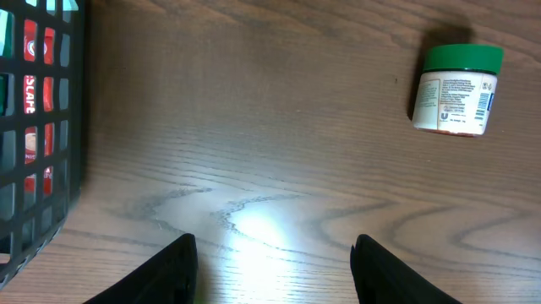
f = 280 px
(1) Someone directly in front of the camera, looking back at it, wants to face the red packet seen at (29, 85). Should they turn right or left?
Solution: right
(2) If you sort the jar and the red packet seen at (29, 85) by negative x ascending, which is at index 0, the red packet seen at (29, 85) or the jar?
Solution: the jar
